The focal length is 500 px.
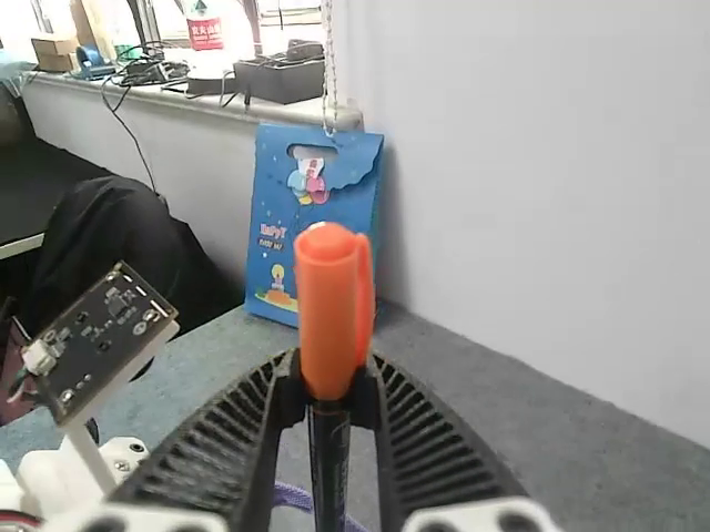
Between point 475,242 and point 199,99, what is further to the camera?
point 199,99

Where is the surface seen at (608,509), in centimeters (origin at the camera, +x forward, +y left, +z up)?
(42.5, -20.6, -20.6)

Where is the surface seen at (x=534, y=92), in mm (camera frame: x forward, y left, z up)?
(495, -166, 172)

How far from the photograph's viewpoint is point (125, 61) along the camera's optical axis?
1655 mm

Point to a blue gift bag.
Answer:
[316, 216]

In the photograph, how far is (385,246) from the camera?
28.22 inches

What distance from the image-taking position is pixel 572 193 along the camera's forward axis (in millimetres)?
503

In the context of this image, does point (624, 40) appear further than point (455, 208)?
No

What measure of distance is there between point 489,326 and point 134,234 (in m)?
0.734

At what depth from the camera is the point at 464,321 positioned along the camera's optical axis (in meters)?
0.655

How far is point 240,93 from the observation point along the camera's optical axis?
3.063ft

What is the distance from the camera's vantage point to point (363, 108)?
26.29 inches

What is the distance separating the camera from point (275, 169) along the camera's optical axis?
74.3cm

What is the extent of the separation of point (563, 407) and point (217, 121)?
80.1 cm

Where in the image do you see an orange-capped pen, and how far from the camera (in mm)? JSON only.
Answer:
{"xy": [331, 310], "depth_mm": 110}

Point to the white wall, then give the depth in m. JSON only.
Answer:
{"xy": [533, 166], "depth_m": 0.522}

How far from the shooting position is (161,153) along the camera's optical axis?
4.074 feet

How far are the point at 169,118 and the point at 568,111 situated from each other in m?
0.941

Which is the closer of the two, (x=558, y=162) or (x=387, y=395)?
(x=387, y=395)

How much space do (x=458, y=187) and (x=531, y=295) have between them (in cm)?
15.2
